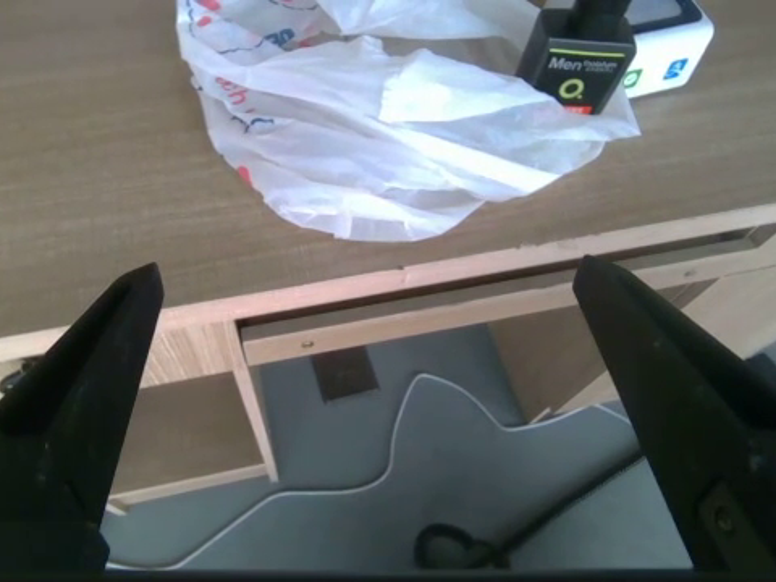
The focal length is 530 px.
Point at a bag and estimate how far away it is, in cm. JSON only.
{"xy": [350, 131], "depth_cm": 34.4}
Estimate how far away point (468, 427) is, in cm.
105.5
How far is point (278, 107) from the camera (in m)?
0.364
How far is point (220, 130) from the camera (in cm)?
37.3
